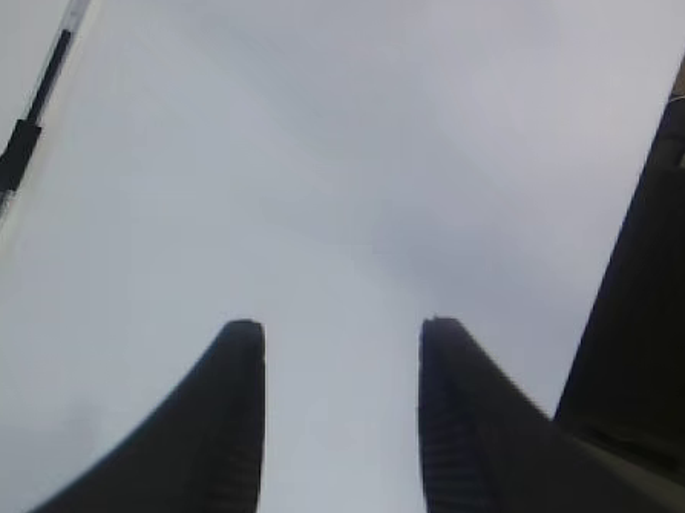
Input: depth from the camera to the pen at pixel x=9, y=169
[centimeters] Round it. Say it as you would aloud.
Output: Thirty-two centimetres
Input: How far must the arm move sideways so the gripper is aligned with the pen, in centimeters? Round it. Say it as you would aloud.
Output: Fourteen centimetres to the left
